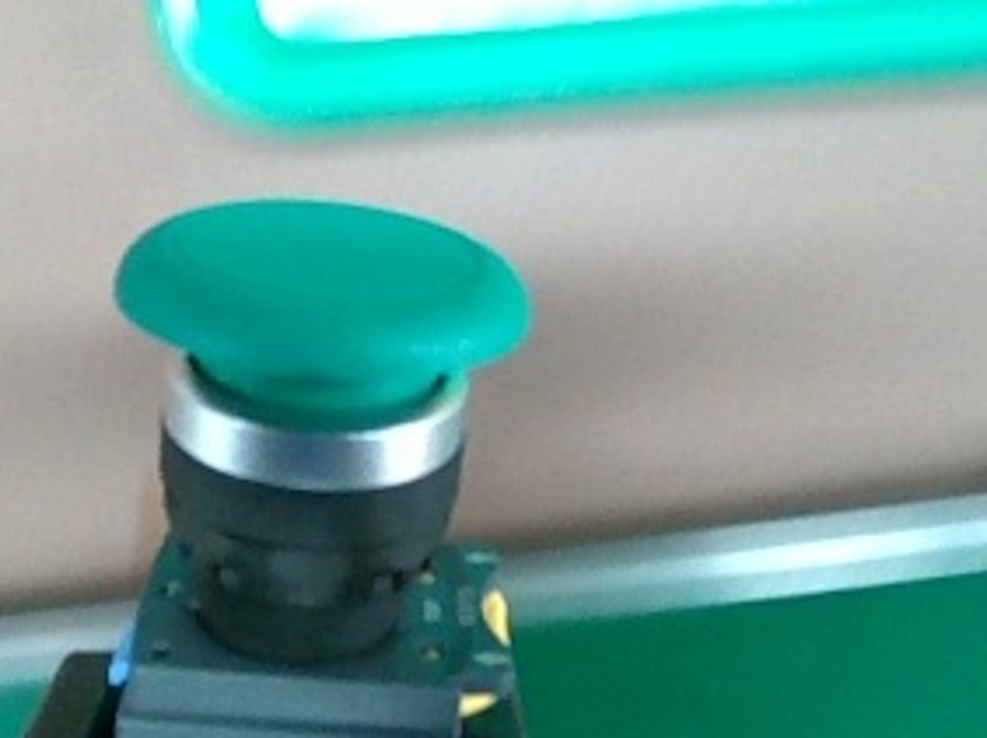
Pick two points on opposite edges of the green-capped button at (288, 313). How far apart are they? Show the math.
Actual span ≈ 3.9 cm
Edges: (127, 313), (526, 313)
Span in pixels = 526 - 127 = 399 px
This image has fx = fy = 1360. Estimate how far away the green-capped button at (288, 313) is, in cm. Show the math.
Depth = focal length · actual span / span in pixels = 1360 · 3.9 / 399 = 13.3 cm
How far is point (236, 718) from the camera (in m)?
0.13
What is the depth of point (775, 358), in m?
0.31
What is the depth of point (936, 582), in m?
0.24
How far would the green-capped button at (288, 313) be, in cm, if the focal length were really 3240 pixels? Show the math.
Depth = focal length · actual span / span in pixels = 3240 · 3.9 / 399 = 31.7 cm
